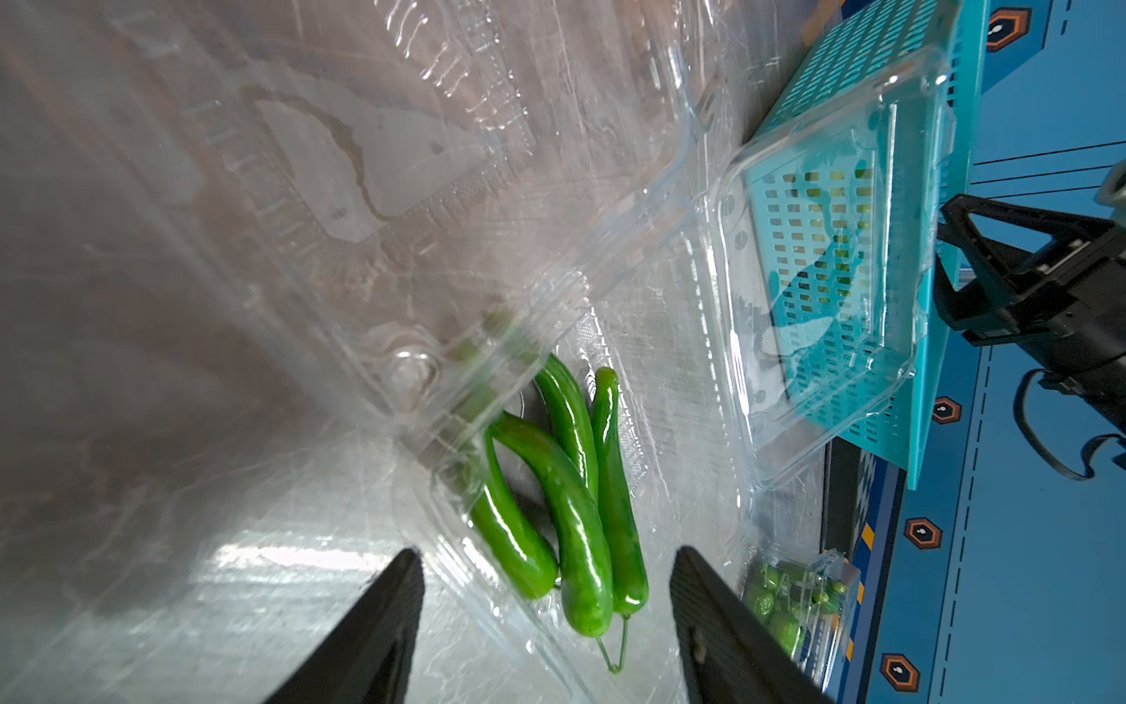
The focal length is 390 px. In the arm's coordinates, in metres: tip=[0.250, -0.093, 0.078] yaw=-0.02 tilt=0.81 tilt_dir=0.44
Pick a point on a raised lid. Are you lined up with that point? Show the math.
Raised lid: pixel (427, 244)
Going straight down, the gripper lands at: (428, 477)
Offset right in the picture ≈ 0.002 m
Offset up in the picture ≈ 0.077 m
Picture right, in the arm's axes = (cos(yaw), sin(yaw)) = (cos(-0.02), sin(-0.02)) = (1.000, -0.020)
Picture up, in the arm's axes = (-sin(yaw), cos(yaw)) = (0.020, 1.000)
Move = offset right × picture right + offset up × picture up = 0.002 × (1.000, -0.020) + 0.077 × (0.020, 1.000) = (0.004, 0.077) m
New position = tip + move = (0.250, -0.093) + (0.004, 0.077) = (0.254, -0.016) m
Distance to move = √(0.004² + 0.077²) = 0.077 m
Lined up (within 0.02 m)? 0.077 ≥ 0.02, so no
